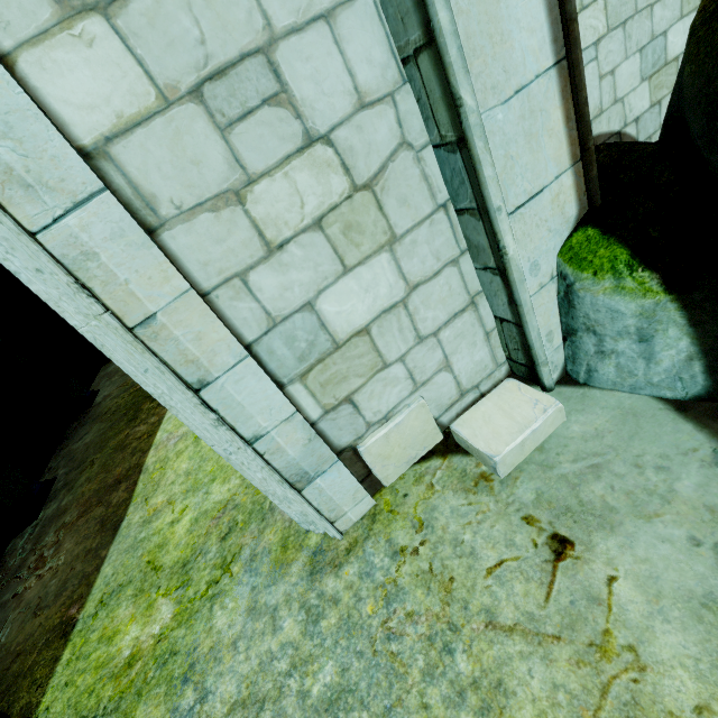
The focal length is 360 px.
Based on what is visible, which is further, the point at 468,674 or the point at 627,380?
the point at 627,380

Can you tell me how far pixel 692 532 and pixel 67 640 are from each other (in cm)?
450

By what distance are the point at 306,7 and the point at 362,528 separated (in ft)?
9.38

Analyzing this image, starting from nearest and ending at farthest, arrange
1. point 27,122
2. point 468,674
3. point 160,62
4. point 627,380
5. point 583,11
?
1. point 27,122
2. point 160,62
3. point 468,674
4. point 627,380
5. point 583,11

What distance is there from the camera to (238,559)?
2.90 meters

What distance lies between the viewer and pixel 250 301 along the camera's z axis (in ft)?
6.02

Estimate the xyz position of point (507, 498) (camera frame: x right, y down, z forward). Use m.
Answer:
(0.89, 0.84, 2.15)

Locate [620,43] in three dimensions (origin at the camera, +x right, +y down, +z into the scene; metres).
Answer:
(2.80, -3.38, 3.84)

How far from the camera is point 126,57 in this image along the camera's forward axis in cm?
134

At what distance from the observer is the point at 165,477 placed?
14.2ft

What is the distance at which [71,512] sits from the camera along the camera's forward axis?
4.77m

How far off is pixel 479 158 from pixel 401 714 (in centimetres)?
263

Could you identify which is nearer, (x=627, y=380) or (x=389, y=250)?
(x=389, y=250)

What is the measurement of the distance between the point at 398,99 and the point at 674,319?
1.81 m

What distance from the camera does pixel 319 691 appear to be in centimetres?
192

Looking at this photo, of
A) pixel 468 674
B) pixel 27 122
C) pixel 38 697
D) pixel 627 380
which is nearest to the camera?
pixel 27 122

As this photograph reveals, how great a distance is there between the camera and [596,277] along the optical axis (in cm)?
196

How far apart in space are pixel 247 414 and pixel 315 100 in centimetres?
157

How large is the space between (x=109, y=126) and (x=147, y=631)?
133 inches

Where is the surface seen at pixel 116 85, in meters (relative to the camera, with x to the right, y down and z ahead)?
(-0.92, -1.03, 1.35)

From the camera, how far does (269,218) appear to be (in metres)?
1.73

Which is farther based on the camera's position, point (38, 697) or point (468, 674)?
point (38, 697)

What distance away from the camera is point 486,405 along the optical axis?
2.50m
